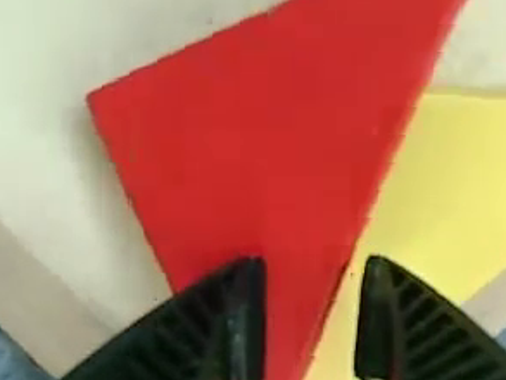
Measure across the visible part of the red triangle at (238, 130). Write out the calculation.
Actual size ≈ 4.5 cm
Edge pixels: (117, 79), (377, 189)
Size in the image = sqrt((377 - 117)^2 + (189 - 79)^2) = 282 px
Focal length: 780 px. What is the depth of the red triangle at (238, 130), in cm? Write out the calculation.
Depth = focal length * actual size / size in the image = 780 * 4.5 / 282 = 12.4 cm
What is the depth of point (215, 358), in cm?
10.2
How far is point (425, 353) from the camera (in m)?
0.099
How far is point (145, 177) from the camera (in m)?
0.126
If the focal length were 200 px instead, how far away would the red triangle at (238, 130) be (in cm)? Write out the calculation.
Depth = focal length * actual size / size in the image = 200 * 4.5 / 282 = 3.2 cm
